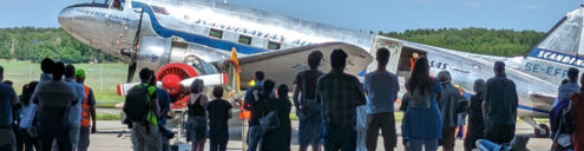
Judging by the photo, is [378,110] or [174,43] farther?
[174,43]

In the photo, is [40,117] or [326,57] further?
[326,57]

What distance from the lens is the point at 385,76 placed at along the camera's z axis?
11.7m

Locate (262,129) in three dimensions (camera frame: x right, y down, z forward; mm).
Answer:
(-353, 645, 15090)

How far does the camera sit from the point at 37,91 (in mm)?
12767

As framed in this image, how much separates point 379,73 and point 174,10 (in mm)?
20064

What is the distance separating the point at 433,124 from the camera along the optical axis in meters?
12.9

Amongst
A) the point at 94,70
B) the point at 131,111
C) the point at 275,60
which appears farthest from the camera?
the point at 94,70

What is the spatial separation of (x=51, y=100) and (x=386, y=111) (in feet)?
11.3

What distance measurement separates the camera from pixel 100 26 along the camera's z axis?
105ft

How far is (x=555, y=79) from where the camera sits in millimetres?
30839

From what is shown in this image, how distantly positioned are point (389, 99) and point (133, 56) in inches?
808

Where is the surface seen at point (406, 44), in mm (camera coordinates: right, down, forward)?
(2635, -720, 28749)

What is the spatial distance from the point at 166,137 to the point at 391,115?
4.17 meters

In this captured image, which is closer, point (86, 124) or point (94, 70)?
point (86, 124)

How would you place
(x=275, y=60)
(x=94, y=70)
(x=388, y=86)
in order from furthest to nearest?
(x=94, y=70)
(x=275, y=60)
(x=388, y=86)

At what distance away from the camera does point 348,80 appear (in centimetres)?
1073

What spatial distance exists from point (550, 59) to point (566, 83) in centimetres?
1580

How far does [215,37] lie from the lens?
1223 inches

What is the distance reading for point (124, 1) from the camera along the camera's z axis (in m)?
32.1

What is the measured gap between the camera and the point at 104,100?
48.7 m

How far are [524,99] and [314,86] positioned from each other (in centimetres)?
1694

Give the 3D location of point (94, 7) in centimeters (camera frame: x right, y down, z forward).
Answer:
(-507, -175, 3251)
